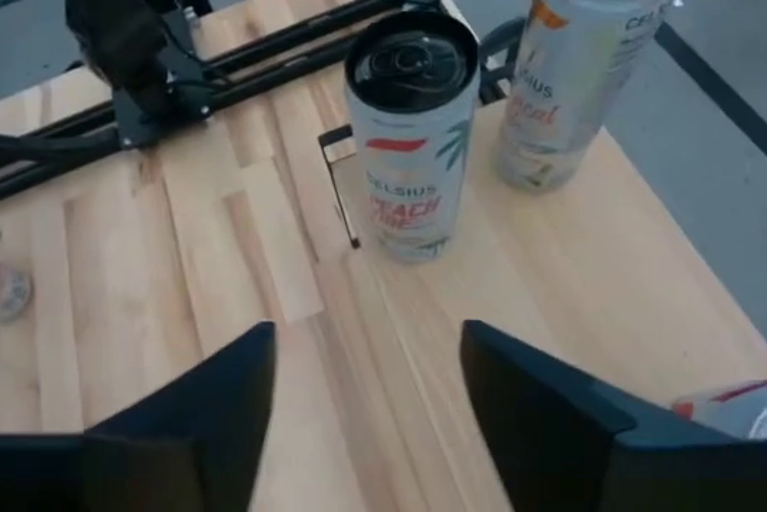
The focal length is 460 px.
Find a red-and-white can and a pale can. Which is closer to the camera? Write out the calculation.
Red-and-white can: pixel (742, 410), depth ≈ 15.4 cm
Pale can: pixel (587, 36), depth ≈ 20.1 cm
Depths: 15.4 < 20.1
Answer: red-and-white can
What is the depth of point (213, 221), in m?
0.537
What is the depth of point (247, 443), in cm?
8.2
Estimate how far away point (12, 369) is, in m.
0.509
